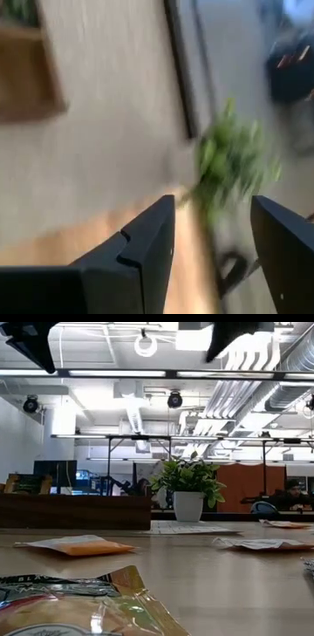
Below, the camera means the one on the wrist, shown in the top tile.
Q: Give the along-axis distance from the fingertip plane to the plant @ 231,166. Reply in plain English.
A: For the fingertips to be even with the plant @ 231,166, the arm must advance 26.1cm.
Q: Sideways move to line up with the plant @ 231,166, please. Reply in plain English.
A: The side offset from the fingertips to the plant @ 231,166 works out to 4.3cm right.
